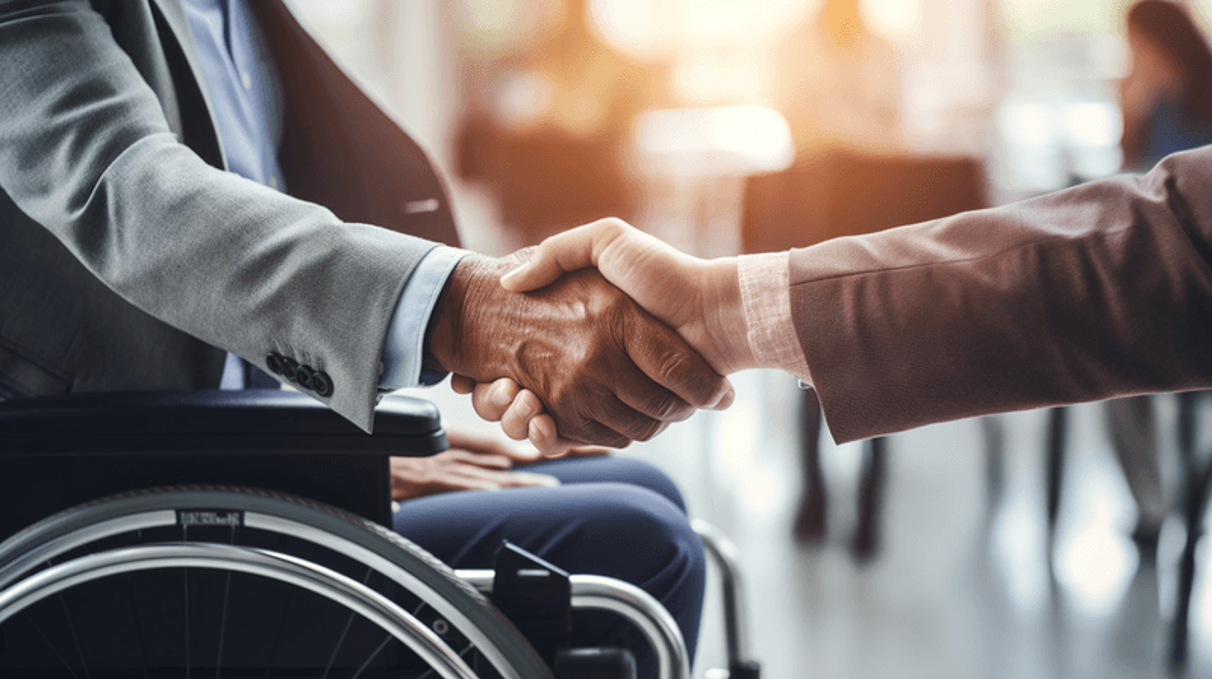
Q: Guess how far the spot at pixel (856, 314) is from the lens.
A: ~82.5 centimeters.
Q: Guess how far the blurred chair near (849, 214) is from the lens.
A: ~219.8 centimeters.
Q: Guess how far the spot at pixel (1120, 264) is from the lens.
A: ~77.8 centimeters.
Q: Guess how far the spot at pixel (99, 372) is from the lens.
A: ~86.7 centimeters.
